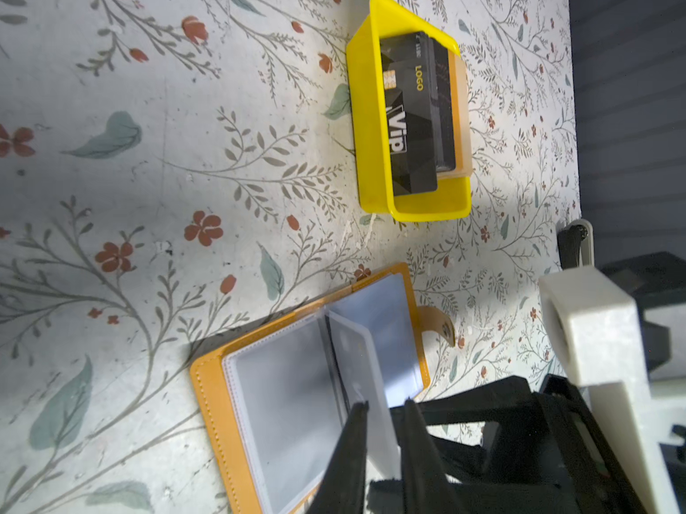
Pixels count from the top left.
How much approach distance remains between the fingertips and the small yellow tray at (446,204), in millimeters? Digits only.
171

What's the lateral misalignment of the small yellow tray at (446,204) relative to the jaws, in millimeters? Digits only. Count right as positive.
55

